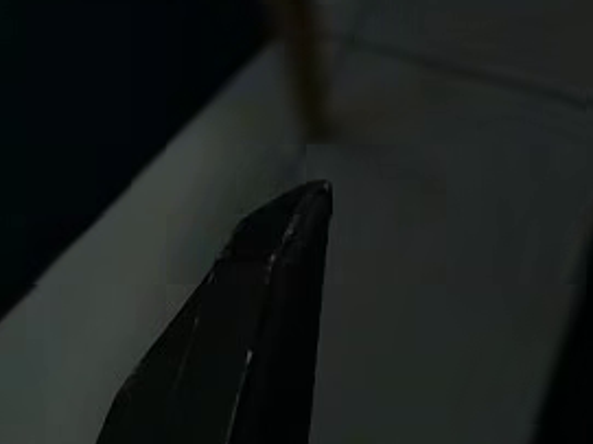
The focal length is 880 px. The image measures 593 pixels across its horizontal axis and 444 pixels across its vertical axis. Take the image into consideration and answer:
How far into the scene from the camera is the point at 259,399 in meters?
0.077

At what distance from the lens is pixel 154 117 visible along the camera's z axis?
949 mm

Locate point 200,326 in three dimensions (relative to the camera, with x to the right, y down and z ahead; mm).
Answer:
(-8, 9, 85)

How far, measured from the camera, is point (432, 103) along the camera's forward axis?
0.848 meters

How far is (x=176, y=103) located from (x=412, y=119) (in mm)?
255

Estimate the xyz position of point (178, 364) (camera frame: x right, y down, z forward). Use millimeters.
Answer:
(-10, 12, 81)

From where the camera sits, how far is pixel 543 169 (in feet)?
2.612

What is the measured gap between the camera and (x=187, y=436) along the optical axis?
74mm

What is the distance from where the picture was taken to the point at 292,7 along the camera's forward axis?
691 millimetres

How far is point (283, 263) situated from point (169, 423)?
2.1 centimetres

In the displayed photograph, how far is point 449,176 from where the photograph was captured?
822mm

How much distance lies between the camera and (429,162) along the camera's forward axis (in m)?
0.833

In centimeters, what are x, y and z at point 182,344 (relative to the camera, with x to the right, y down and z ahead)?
(-1.0, 1.1, 8.4)

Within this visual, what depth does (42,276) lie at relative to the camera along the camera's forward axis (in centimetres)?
93.5
